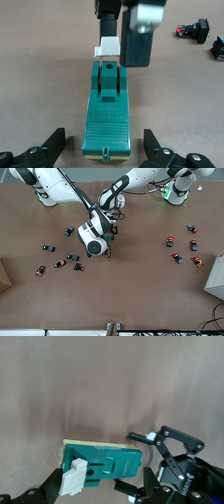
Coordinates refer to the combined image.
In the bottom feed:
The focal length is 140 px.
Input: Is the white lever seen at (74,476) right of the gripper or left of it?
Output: left
